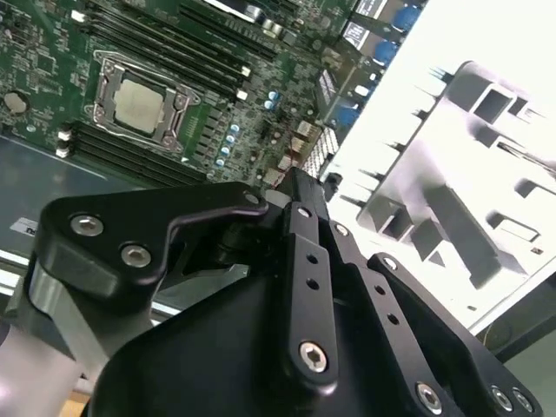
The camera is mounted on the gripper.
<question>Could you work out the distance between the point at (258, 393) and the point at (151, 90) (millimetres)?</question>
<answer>316</answer>
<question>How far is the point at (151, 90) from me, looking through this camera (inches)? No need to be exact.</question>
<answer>13</answer>
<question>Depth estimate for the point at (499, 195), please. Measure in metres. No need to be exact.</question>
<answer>0.39</answer>
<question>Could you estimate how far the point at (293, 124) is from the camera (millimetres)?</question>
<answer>338</answer>
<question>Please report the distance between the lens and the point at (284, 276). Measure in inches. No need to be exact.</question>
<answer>3</answer>
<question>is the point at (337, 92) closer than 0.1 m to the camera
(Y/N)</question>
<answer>N</answer>
